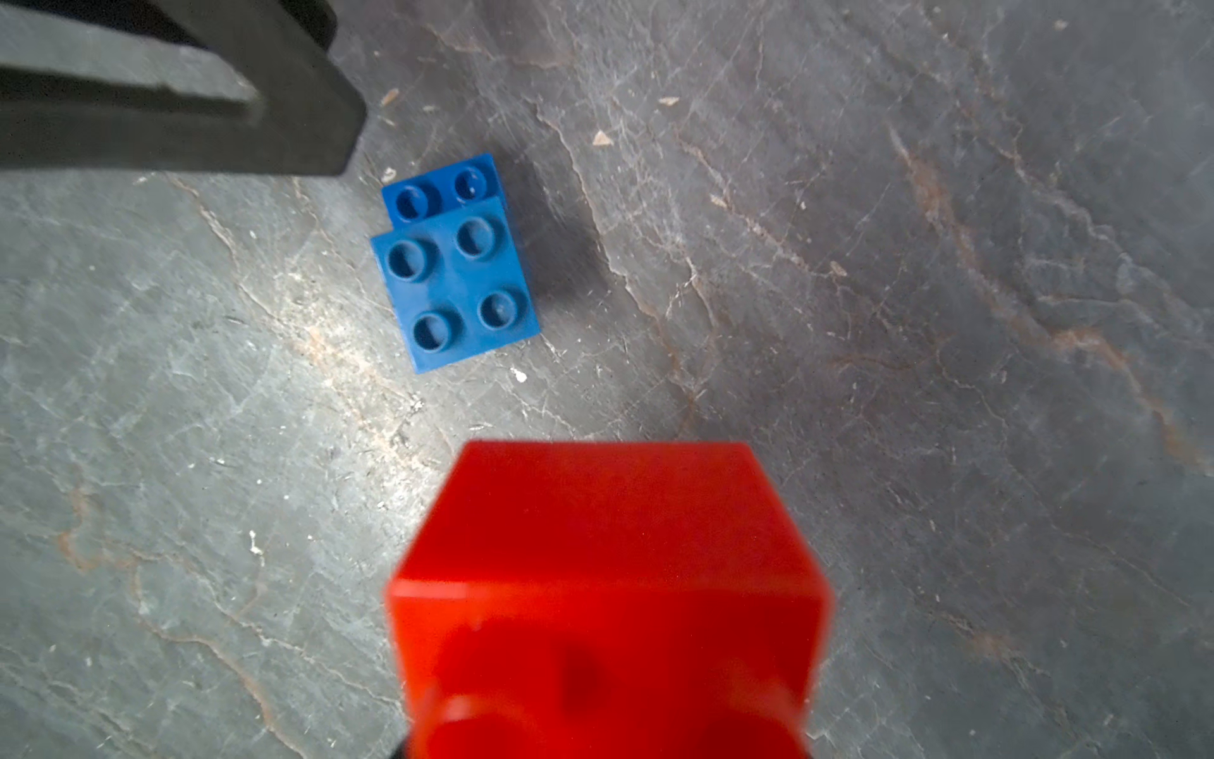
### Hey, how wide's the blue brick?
Roughly 0.033 m.

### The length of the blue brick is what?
It's about 0.046 m long.

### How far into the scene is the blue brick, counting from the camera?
0.104 m, roughly.

